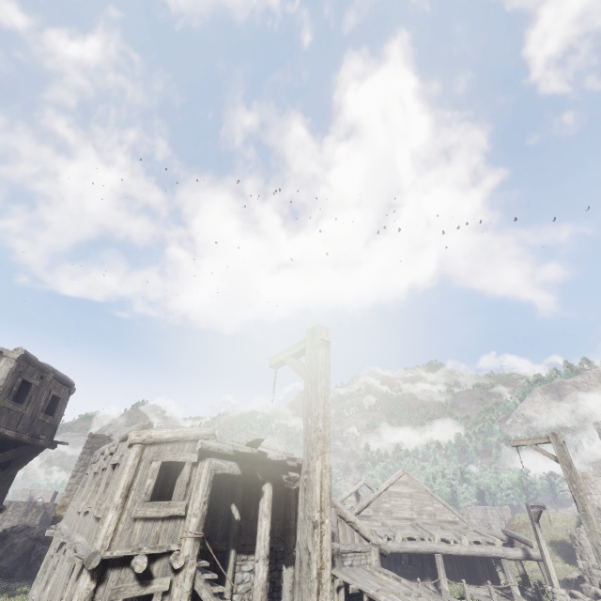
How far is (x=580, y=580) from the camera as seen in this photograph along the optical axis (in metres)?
20.2

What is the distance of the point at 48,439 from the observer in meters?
14.9

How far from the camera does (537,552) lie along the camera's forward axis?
58.6ft

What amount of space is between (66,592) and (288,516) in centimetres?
730

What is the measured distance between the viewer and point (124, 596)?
6949 millimetres

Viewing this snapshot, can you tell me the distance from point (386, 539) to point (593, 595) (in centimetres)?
1208

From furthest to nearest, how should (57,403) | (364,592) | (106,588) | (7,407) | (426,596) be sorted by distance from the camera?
(57,403)
(7,407)
(426,596)
(364,592)
(106,588)

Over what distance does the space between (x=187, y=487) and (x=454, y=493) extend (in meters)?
64.5

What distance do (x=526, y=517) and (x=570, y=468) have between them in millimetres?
28421

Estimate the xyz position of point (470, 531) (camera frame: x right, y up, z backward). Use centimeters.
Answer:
(1116, -1524, -1978)

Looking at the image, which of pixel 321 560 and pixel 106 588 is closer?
pixel 321 560

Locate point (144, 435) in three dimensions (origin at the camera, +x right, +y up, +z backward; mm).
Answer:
(-4488, -3868, -8625)

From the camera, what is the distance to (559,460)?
9.31 meters

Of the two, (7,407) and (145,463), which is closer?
(145,463)

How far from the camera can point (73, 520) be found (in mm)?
11359

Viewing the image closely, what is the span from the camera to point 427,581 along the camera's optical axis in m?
17.7

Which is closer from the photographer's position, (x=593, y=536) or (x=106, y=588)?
(x=106, y=588)

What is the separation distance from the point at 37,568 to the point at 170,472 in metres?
12.0

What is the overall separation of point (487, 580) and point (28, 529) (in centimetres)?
2689

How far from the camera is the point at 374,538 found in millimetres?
13930

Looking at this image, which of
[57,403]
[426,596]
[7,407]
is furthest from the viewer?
[57,403]

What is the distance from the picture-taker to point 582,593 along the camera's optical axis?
17.6m

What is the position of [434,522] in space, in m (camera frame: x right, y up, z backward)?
(8.93, -14.82, -20.05)
